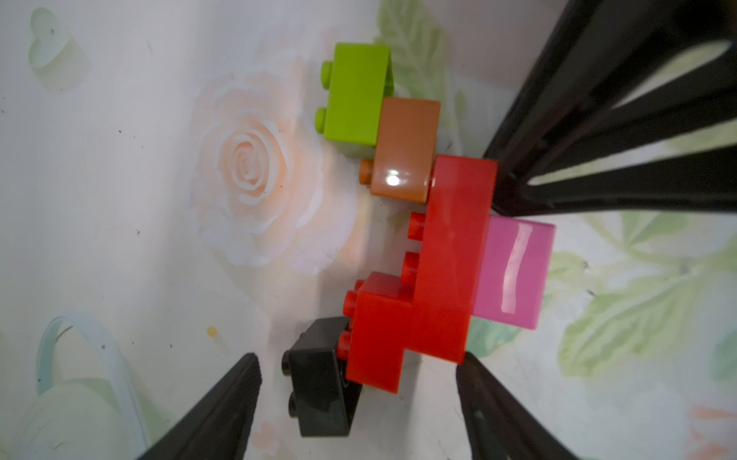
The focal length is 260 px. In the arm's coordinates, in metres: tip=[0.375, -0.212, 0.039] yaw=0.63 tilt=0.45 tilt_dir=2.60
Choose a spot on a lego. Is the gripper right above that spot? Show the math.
Lego: pixel (450, 259)
Spot straight below the gripper: (362, 364)
Offset right in the image ~ 0.032 m
Offset up in the image ~ 0.039 m
Image right, in the arm's axes = (cos(yaw), sin(yaw)) = (cos(0.63), sin(0.63)) = (0.808, 0.589)
Image up, in the arm's axes = (-sin(yaw), cos(yaw)) = (-0.589, 0.808)
Move = offset right * image right + offset up * image up = 0.032 * (0.808, 0.589) + 0.039 * (-0.589, 0.808) = (0.003, 0.050) m
New position = tip + move = (0.375, -0.212) + (0.003, 0.050) = (0.378, -0.162) m
Length of the move = sqrt(0.003**2 + 0.050**2) = 0.050 m
Lined up (within 0.02 m)? 0.050 >= 0.02, so no
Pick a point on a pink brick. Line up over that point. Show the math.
Pink brick: pixel (513, 270)
Spot straight below the gripper: (362, 364)
Offset right in the image ~ 0.053 m
Offset up in the image ~ 0.035 m
Image right, in the arm's axes = (cos(yaw), sin(yaw)) = (cos(0.63), sin(0.63)) = (0.808, 0.589)
Image up, in the arm's axes = (-sin(yaw), cos(yaw)) = (-0.589, 0.808)
Move = offset right * image right + offset up * image up = 0.053 * (0.808, 0.589) + 0.035 * (-0.589, 0.808) = (0.022, 0.059) m
New position = tip + move = (0.375, -0.212) + (0.022, 0.059) = (0.397, -0.153) m
Length of the move = sqrt(0.022**2 + 0.059**2) = 0.063 m
Lined up before the move (within 0.02 m)? 0.063 >= 0.02, so no
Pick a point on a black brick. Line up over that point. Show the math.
Black brick: pixel (319, 390)
Spot straight below the gripper: (362, 364)
Offset right in the image ~ -0.017 m
Offset up in the image ~ -0.012 m
Image right, in the arm's axes = (cos(yaw), sin(yaw)) = (cos(0.63), sin(0.63)) = (0.808, 0.589)
Image up, in the arm's axes = (-sin(yaw), cos(yaw)) = (-0.589, 0.808)
Move = offset right * image right + offset up * image up = -0.017 * (0.808, 0.589) + (-0.012) * (-0.589, 0.808) = (-0.007, -0.020) m
New position = tip + move = (0.375, -0.212) + (-0.007, -0.020) = (0.368, -0.232) m
Length of the move = sqrt((-0.007)**2 + (-0.020)**2) = 0.021 m
Lined up before the move (within 0.02 m)? 0.021 >= 0.02, so no
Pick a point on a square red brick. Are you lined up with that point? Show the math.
Square red brick: pixel (379, 338)
Spot straight below the gripper: (362, 364)
Offset right in the image ~ 0.007 m
Offset up in the image ~ 0.010 m
Image right, in the arm's axes = (cos(yaw), sin(yaw)) = (cos(0.63), sin(0.63)) = (0.808, 0.589)
Image up, in the arm's axes = (-sin(yaw), cos(yaw)) = (-0.589, 0.808)
Move = offset right * image right + offset up * image up = 0.007 * (0.808, 0.589) + 0.010 * (-0.589, 0.808) = (0.000, 0.012) m
New position = tip + move = (0.375, -0.212) + (0.000, 0.012) = (0.375, -0.200) m
Length of the move = sqrt(0.000**2 + 0.012**2) = 0.012 m
Lined up (within 0.02 m)? 0.012 < 0.02, so yes
